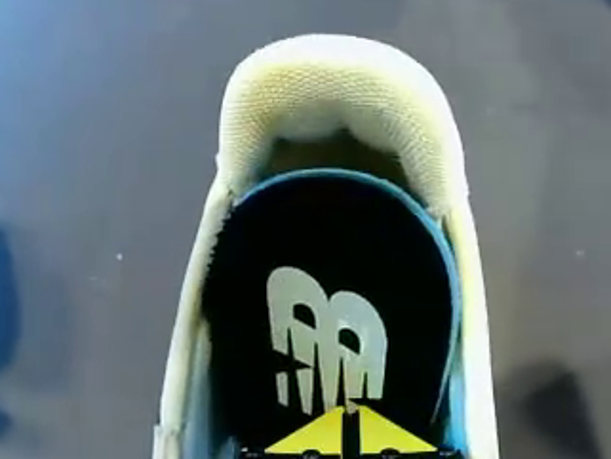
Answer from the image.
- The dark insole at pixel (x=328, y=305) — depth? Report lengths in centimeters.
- I'd estimate 9 centimeters.
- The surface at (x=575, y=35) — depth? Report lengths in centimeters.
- I'd estimate 20 centimeters.
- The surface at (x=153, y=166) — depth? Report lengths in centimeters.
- I'd estimate 20 centimeters.
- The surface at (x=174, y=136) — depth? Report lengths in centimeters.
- I'd estimate 20 centimeters.
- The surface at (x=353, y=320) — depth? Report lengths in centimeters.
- I'd estimate 9 centimeters.
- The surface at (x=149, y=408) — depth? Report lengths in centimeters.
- I'd estimate 16 centimeters.
